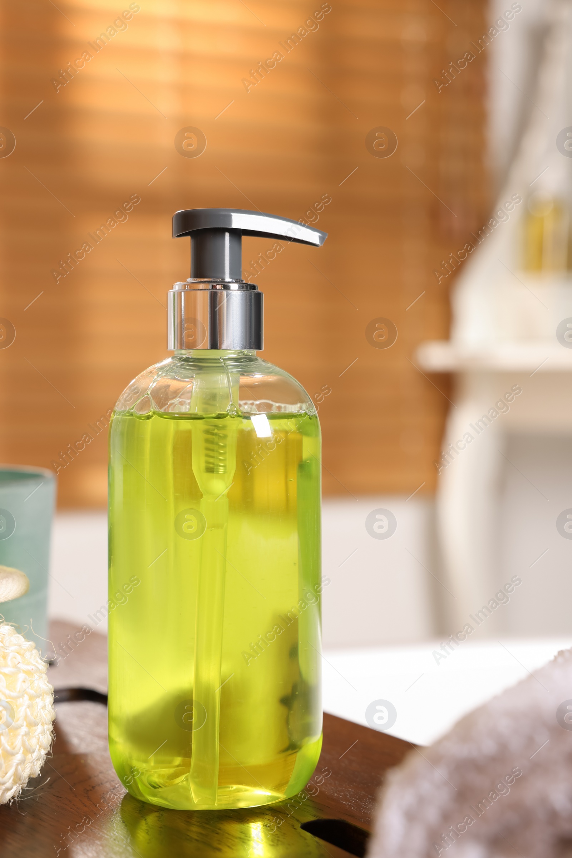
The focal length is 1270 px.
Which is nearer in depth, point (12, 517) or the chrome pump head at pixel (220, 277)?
The chrome pump head at pixel (220, 277) is nearer the lens.
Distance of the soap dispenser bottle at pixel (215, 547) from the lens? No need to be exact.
0.39m, roughly.
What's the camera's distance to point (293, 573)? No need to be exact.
Depth: 0.40m.
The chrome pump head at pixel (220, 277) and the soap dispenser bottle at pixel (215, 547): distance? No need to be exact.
Around 0.08m, point to point.
